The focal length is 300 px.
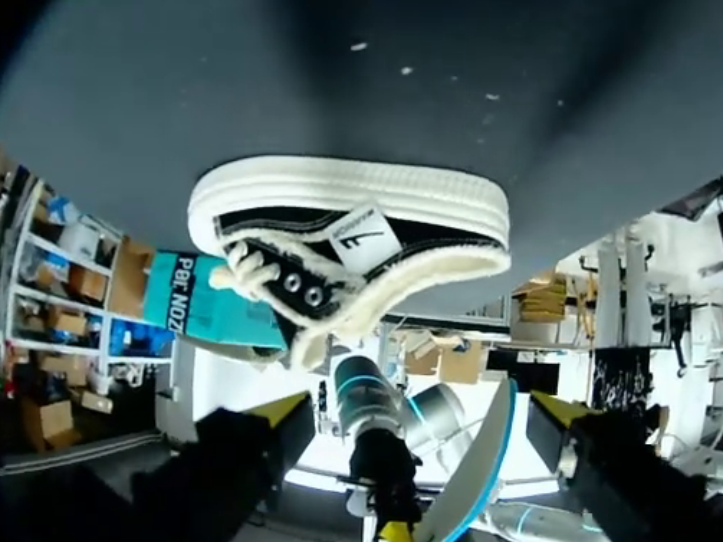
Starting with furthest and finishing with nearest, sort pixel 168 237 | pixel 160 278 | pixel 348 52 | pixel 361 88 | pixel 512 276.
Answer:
pixel 160 278
pixel 168 237
pixel 512 276
pixel 361 88
pixel 348 52

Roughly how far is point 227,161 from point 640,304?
1.95 meters

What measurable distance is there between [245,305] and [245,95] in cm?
47.4

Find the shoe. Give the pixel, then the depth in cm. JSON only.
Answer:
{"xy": [355, 239], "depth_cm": 17.5}

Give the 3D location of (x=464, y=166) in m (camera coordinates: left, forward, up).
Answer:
(-0.060, 0.166, 0.064)

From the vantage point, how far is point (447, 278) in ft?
0.73

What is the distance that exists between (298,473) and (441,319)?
2.96m

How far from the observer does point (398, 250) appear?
6.85 inches

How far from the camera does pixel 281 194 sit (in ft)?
0.61

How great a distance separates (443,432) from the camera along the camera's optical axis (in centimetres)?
49.2

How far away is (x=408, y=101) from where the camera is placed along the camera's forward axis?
12.5 centimetres

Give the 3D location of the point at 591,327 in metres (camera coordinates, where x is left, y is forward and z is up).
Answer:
(-2.095, 2.154, -0.514)

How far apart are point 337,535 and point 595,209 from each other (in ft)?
13.52

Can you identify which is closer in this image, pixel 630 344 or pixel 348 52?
pixel 348 52

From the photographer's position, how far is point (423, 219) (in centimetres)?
17.2

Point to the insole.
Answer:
[467,483]

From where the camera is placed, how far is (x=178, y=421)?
125.68 inches

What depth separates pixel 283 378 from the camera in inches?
136.23

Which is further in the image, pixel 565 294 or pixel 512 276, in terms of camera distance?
pixel 565 294
